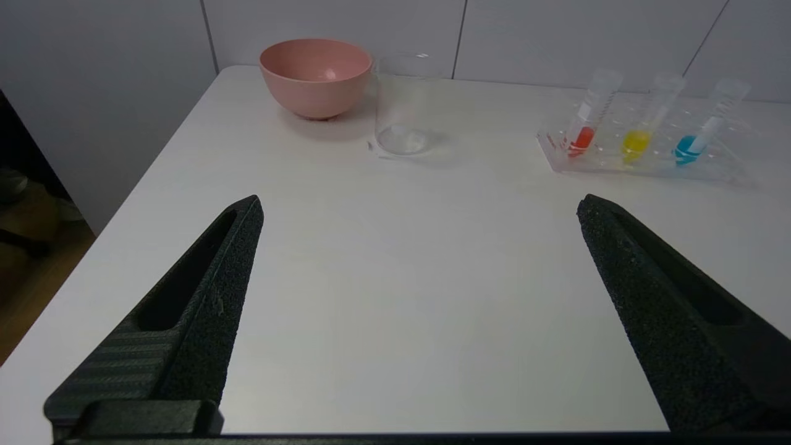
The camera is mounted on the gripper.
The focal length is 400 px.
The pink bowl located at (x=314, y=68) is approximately 12.9 cm in width.
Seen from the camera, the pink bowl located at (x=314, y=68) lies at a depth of 58.6 cm.
